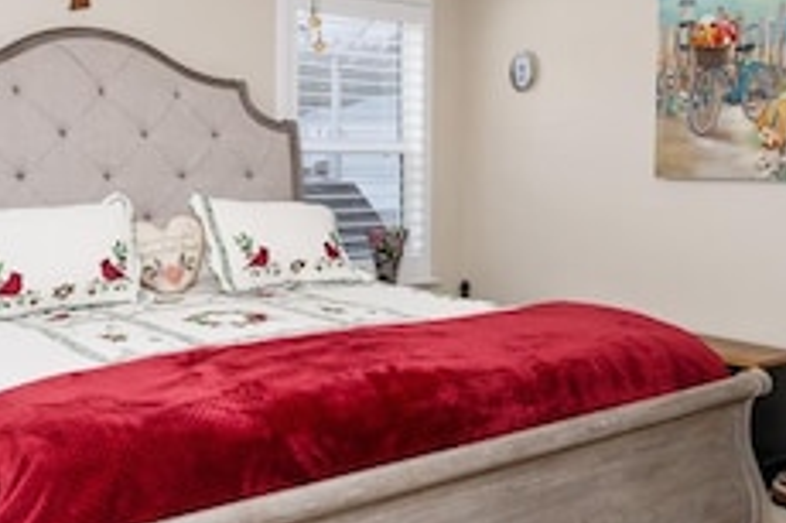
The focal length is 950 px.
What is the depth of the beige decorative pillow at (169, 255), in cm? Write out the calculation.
Endpoints: (172, 216), (171, 296)
Real size ≈ 29.8 cm
Size in pixels = √((172 − 171)² + (296 − 216)²) = 80 px
Depth = focal length × real size ÷ size in pixels = 950 × 29.8 ÷ 80 = 353.9 cm
